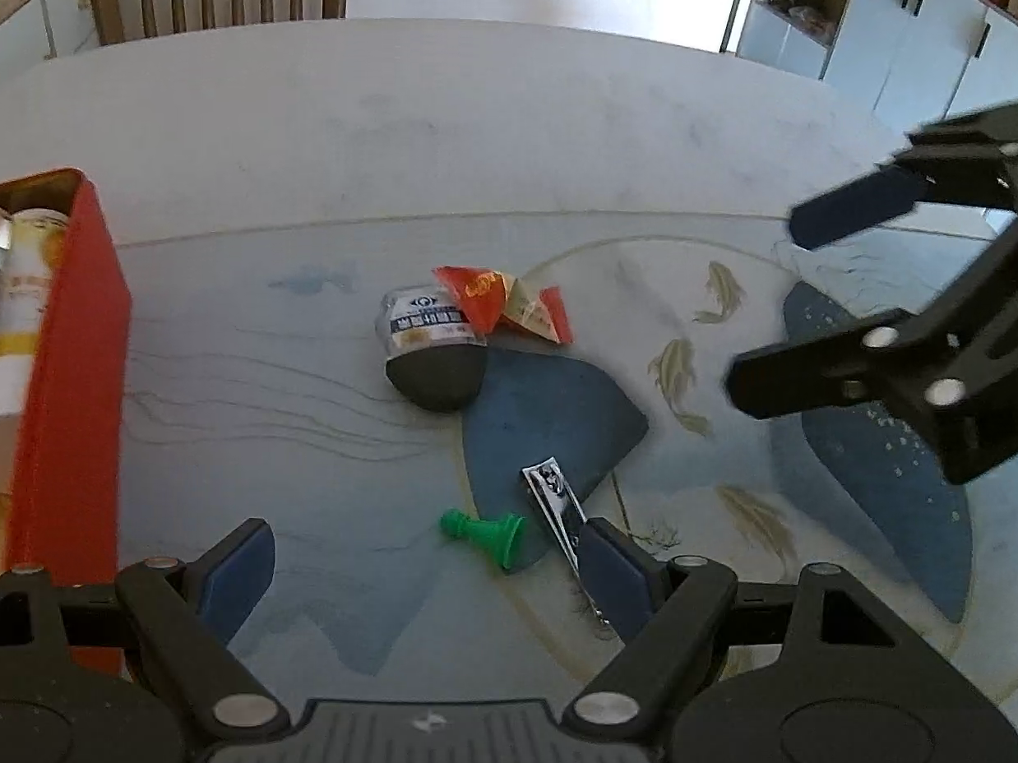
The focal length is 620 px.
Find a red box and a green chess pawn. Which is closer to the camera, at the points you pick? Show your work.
Red box: at (68, 377), depth ≈ 15.7 cm
Green chess pawn: at (485, 535), depth ≈ 17.7 cm
Comparison: 15.7 < 17.7
Closer to the camera: red box
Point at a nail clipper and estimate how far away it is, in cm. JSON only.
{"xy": [557, 497], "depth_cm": 18.9}
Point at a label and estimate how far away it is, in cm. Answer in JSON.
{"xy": [434, 349], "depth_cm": 21.4}
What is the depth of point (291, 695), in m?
0.151
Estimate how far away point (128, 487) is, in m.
0.188
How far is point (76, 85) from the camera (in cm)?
38.7
